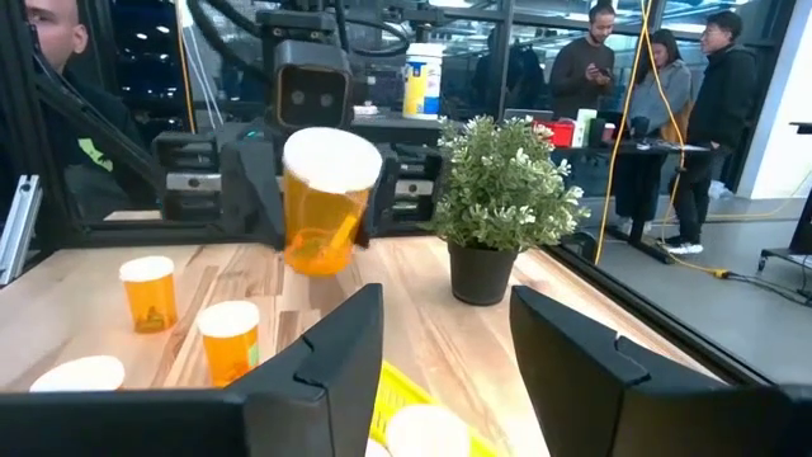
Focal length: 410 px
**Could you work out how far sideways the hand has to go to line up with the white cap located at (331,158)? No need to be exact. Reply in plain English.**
The lateral move that lines the hand up with the white cap located at (331,158) is 5cm left.

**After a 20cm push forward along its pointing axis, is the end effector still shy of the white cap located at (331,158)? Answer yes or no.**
No.

